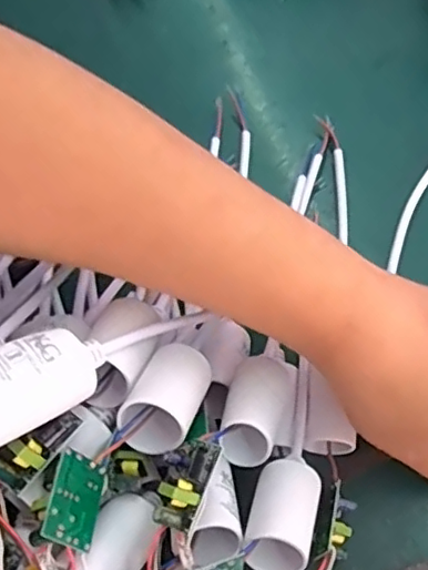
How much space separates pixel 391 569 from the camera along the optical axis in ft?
0.929

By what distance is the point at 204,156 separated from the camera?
0.253 m

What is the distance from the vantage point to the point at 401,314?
0.245 metres

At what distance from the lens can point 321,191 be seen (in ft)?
1.273

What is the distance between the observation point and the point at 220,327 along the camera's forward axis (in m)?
0.318

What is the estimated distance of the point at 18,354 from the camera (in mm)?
222

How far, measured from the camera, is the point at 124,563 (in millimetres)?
238

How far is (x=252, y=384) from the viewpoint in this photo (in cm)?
27.7

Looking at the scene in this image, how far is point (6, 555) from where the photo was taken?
226 millimetres
